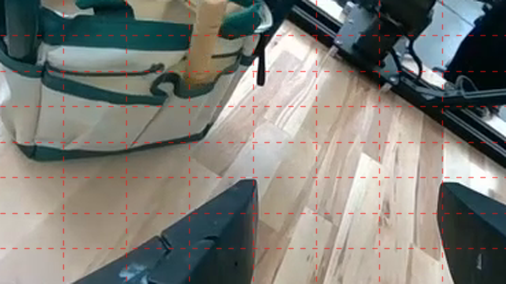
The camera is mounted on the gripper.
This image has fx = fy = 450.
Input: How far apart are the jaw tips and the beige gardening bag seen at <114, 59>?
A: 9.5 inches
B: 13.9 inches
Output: A
